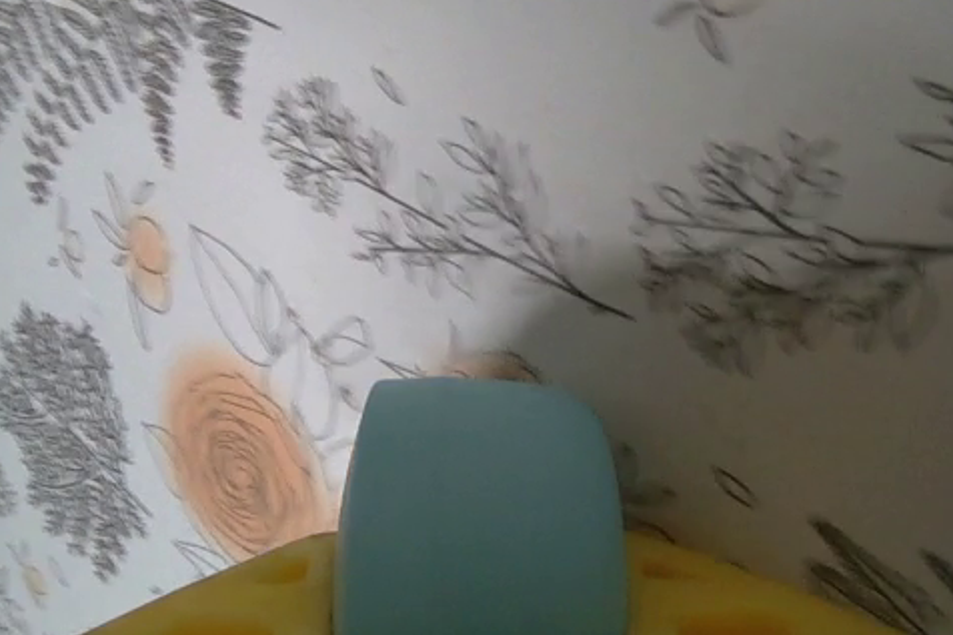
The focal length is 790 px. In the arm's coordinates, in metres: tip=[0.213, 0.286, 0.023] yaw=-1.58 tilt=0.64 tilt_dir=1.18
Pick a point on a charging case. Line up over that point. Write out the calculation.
Charging case: pixel (479, 517)
Going straight down, the gripper lands at: (527, 525)
Gap right in the image ≈ 0.012 m (as if seen from straight overhead; perspective puts the point's pixel left of the landing spot)
Gap up in the image ≈ 0.019 m
Image right, in the arm's axes = (cos(yaw), sin(yaw)) = (cos(-1.58), sin(-1.58)) = (-0.009, -1.000)
Image up, in the arm's axes = (-sin(yaw), cos(yaw)) = (1.000, -0.009)
Move = gap right · image right + gap up · image up = 0.012 · (-0.009, -1.000) + 0.019 · (1.000, -0.009) = (0.019, -0.012) m
New position = tip + move = (0.213, 0.286) + (0.019, -0.012) = (0.232, 0.274) m
Length of the move = √(0.019² + (-0.012)²) = 0.022 m
Lined up already (within 0.02 m)? 0.022 ≥ 0.02, so no
